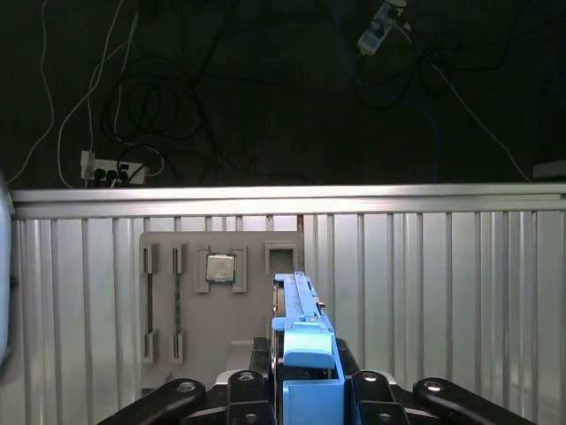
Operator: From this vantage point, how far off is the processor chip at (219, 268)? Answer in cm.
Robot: 43.5 cm.
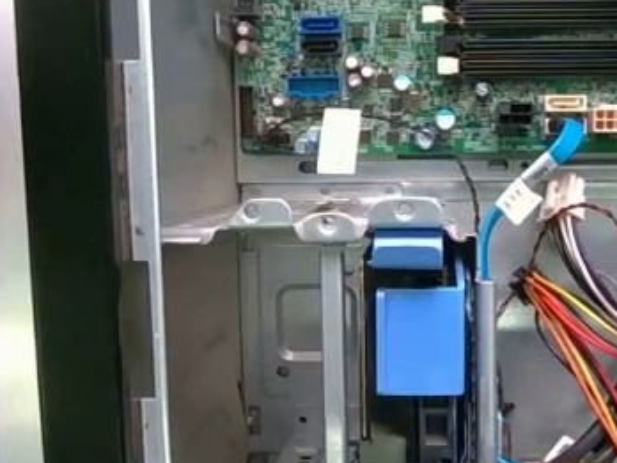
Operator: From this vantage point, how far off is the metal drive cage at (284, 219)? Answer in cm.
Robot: 17.0 cm.
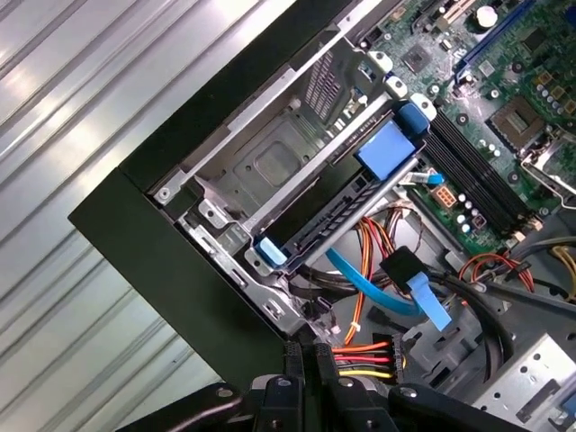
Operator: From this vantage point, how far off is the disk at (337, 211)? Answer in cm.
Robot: 20.1 cm.
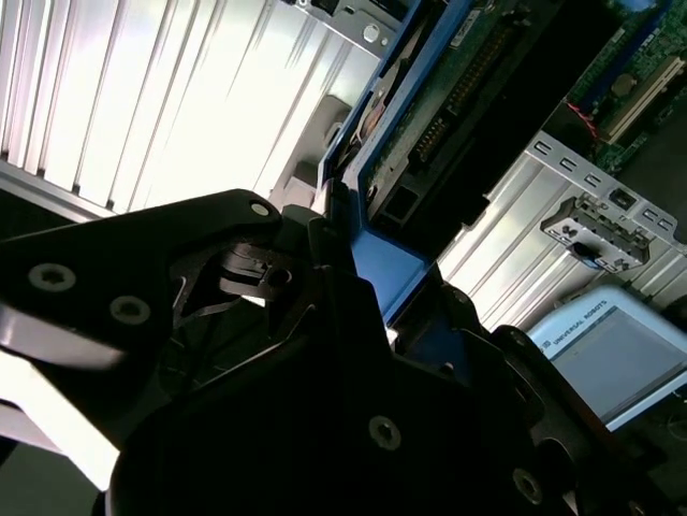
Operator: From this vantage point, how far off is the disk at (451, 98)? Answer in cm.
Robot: 12.0 cm.
